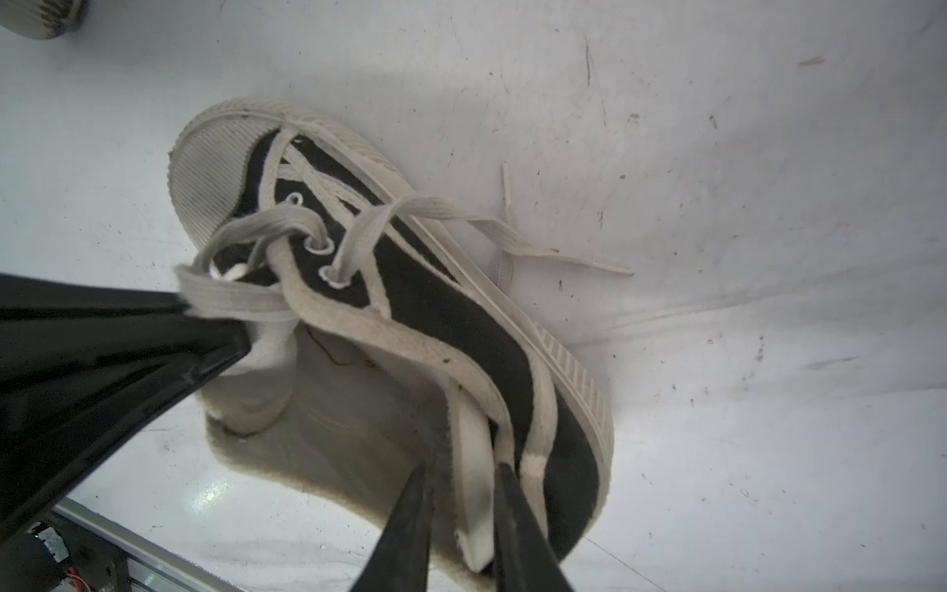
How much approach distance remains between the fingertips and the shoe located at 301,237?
About 0.039 m.

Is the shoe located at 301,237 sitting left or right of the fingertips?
Left.

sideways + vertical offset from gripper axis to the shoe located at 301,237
Left by 0.051 m, up by 0.056 m.

